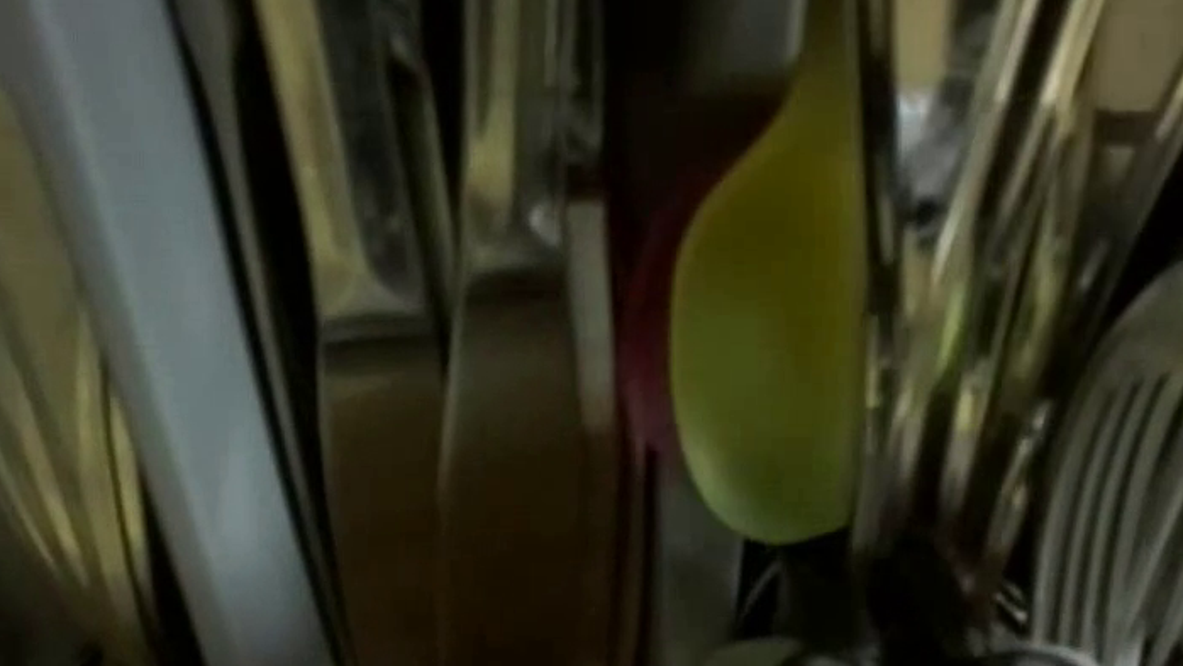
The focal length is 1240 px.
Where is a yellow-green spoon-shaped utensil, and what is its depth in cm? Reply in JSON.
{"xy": [775, 339], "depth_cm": 14.3}
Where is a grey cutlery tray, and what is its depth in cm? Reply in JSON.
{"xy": [97, 222], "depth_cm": 12.2}
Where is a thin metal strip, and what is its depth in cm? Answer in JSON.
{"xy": [877, 222], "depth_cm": 13.5}
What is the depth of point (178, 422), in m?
0.142
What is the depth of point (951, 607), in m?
0.147
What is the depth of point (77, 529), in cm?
18.9
